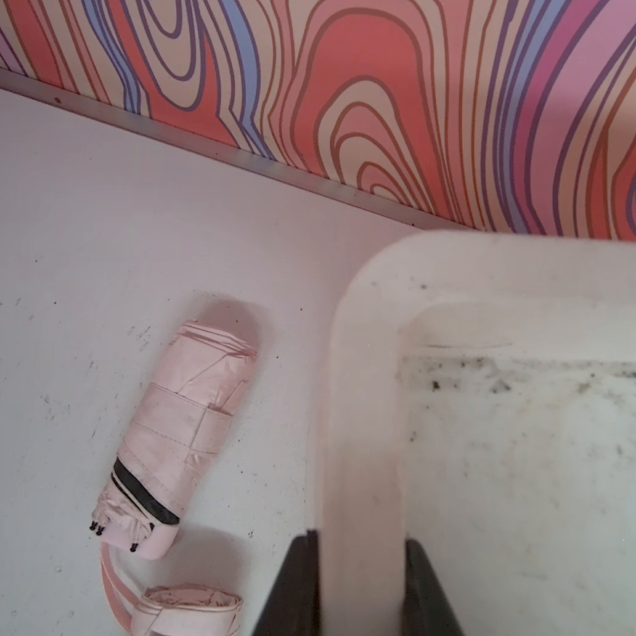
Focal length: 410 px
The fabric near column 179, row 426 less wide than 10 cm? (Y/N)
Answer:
Y
